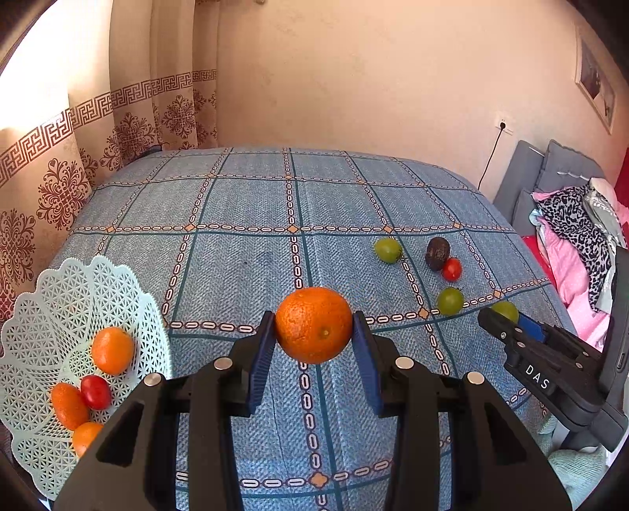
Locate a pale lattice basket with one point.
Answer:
(43, 299)

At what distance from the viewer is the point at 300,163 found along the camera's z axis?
1.414 feet

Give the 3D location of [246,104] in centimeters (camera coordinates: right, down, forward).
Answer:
(-29.2, -68.2, 90.1)

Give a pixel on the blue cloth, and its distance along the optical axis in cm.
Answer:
(244,252), 25.7 cm

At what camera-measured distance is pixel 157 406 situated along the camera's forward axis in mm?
53

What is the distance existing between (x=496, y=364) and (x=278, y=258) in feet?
0.878

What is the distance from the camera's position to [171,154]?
436 millimetres

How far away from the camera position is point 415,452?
0.041m

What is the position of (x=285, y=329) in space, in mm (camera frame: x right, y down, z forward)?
(-13, 35, 112)

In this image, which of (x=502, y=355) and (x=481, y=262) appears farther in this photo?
(x=481, y=262)

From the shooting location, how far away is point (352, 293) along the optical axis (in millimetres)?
237

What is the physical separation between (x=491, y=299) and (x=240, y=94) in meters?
1.130

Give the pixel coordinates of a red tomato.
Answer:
(95,391)

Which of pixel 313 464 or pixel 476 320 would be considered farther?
pixel 476 320

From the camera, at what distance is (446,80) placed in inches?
31.89

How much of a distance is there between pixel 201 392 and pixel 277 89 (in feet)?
3.682

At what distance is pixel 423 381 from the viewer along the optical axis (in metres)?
0.068

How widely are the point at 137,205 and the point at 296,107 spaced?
2.949ft

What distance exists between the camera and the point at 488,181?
1.179 metres

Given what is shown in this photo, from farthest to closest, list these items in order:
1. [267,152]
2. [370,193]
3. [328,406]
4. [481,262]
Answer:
1. [267,152]
2. [370,193]
3. [481,262]
4. [328,406]
